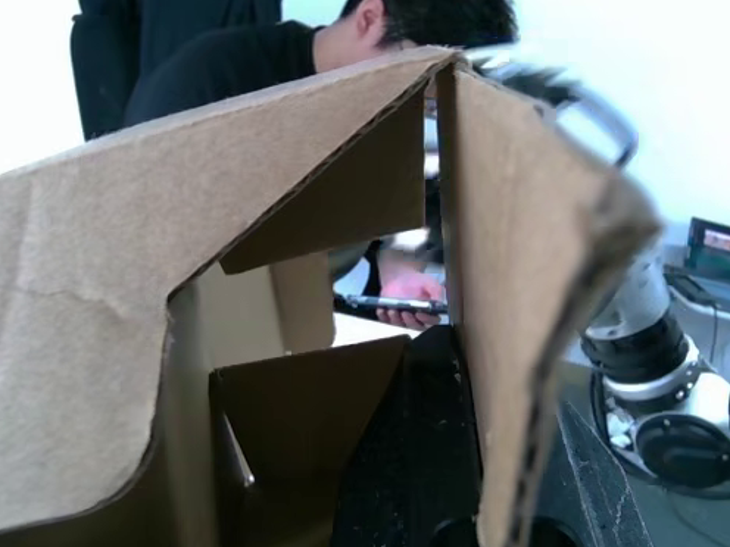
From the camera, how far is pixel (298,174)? 0.059 m
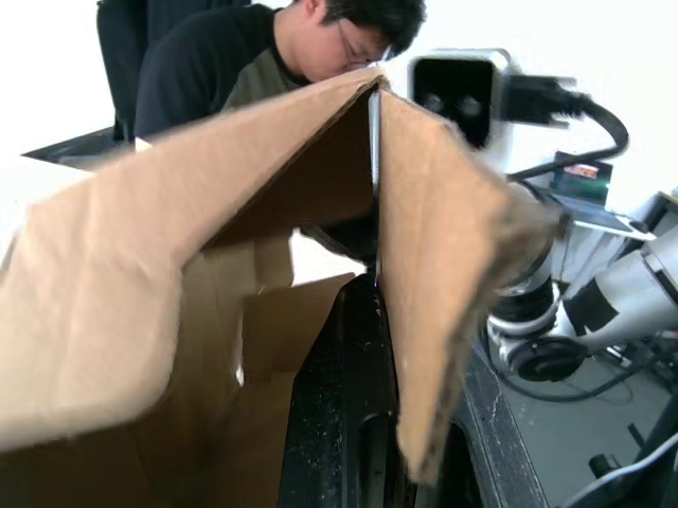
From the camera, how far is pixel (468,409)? 0.062 m
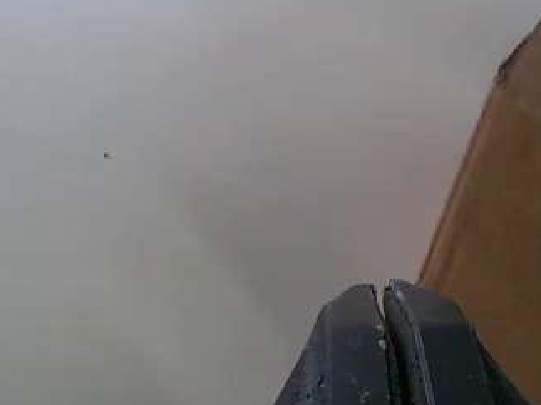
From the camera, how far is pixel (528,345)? 0.121 m
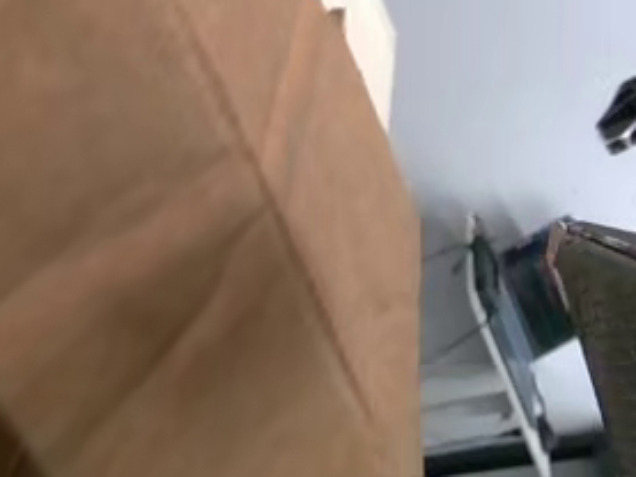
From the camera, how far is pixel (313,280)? 0.111 m
